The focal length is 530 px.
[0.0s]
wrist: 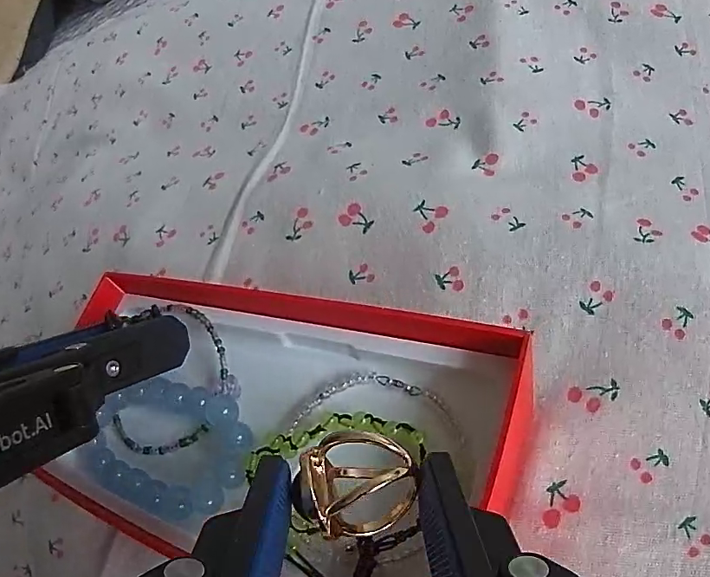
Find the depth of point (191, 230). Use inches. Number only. 11.0
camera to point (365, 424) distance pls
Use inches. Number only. 6.0
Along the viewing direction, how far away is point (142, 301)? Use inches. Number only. 8.4
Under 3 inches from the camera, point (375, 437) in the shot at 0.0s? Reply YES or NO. NO
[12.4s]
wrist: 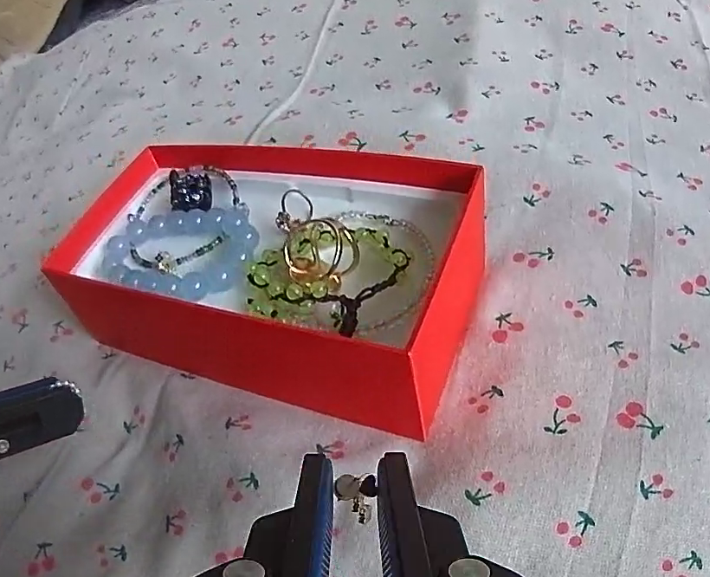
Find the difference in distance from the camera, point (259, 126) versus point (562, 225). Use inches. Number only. 4.1
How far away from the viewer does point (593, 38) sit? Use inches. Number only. 12.5
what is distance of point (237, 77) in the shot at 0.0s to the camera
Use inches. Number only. 13.2
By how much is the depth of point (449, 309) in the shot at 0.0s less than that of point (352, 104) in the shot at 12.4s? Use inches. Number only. 5.0
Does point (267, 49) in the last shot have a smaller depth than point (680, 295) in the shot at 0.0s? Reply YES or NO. NO
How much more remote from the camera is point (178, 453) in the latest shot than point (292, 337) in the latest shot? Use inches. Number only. 1.2
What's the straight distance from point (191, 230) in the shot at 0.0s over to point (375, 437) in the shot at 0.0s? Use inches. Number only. 7.1
